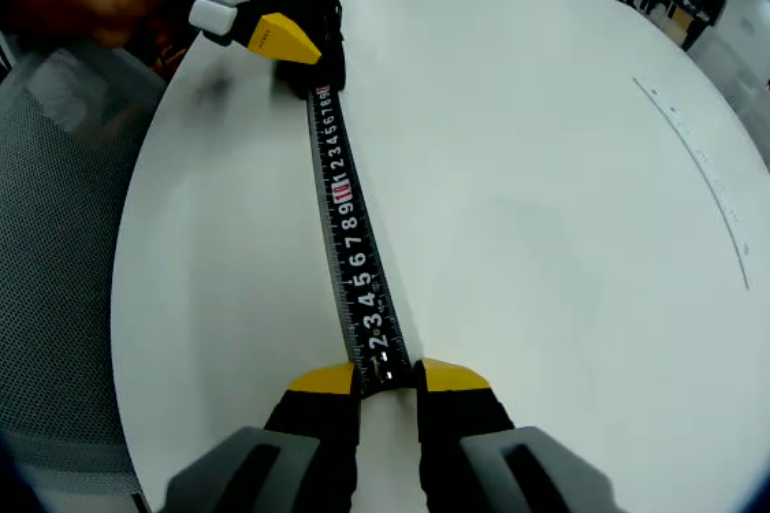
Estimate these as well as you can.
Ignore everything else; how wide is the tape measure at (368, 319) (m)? About 0.025 m.
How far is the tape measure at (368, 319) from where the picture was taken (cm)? The camera is 12.4 cm from the tape measure at (368, 319).
